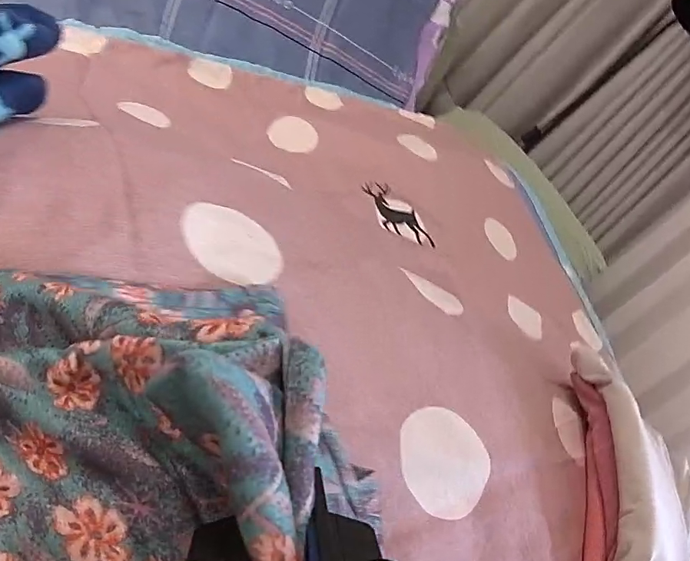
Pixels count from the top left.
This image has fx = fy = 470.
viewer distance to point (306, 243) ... 33.0 cm
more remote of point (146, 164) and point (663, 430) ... point (663, 430)
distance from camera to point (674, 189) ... 88.1 cm
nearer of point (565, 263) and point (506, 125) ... point (565, 263)
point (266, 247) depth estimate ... 29.7 cm
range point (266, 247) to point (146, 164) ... 9.8 cm
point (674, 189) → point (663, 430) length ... 54.0 cm
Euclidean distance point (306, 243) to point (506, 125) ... 109.3 cm
